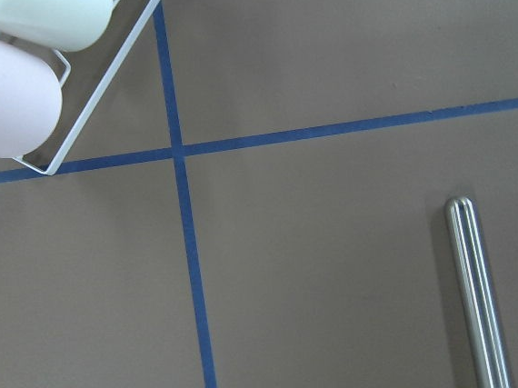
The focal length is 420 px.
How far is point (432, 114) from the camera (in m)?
0.389
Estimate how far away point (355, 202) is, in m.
0.379
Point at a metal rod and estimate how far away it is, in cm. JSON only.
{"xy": [493, 373], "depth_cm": 35.3}
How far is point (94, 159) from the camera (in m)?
0.373
